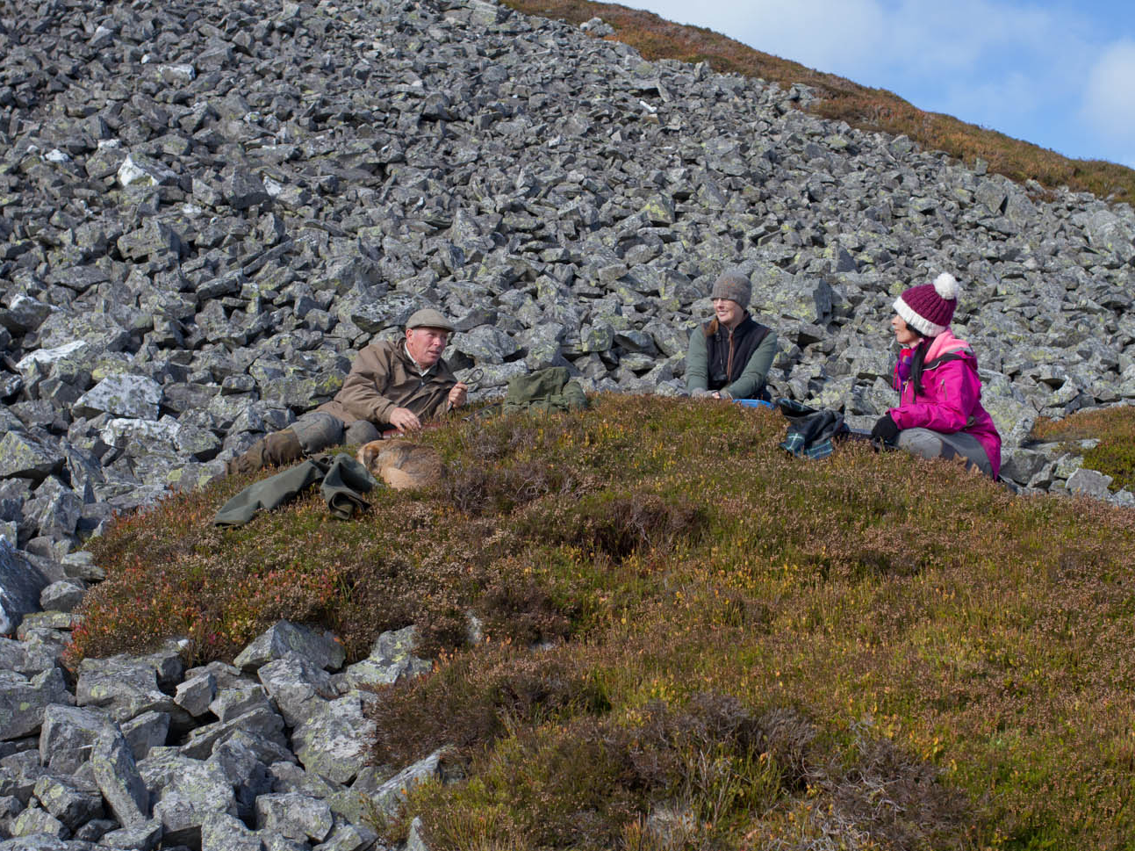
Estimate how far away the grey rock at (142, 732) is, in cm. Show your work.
Edges: (125, 738), (170, 716)
Real span ≈ 30.8 cm
Span in the image = √((170 − 125)² + (738 − 716)²) = 50 px
Focal length ≈ 930 px
Distance from the camera = focal length × real span / span in the image = 930 × 30.8 / 50 = 572.9 cm
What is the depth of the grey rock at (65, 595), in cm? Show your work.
Edges: (40, 595), (85, 595)
Real span ≈ 35.9 cm
Span in the image = 85 − 40 = 45 px
Distance from the camera = focal length × real span / span in the image = 930 × 35.9 / 45 = 741.9 cm
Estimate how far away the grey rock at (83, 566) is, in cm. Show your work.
Edges: (61, 562), (106, 574)
Real span ≈ 40.7 cm
Span in the image = √((106 − 61)² + (574 − 562)²) = 47 px
Distance from the camera = focal length × real span / span in the image = 930 × 40.7 / 47 = 805.3 cm
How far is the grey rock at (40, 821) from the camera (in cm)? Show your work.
Edges: (10, 829), (70, 831)
Real span ≈ 29.8 cm
Span in the image = √((70 − 10)² + (831 − 829)²) = 60 px
Distance from the camera = focal length × real span / span in the image = 930 × 29.8 / 60 = 461.9 cm
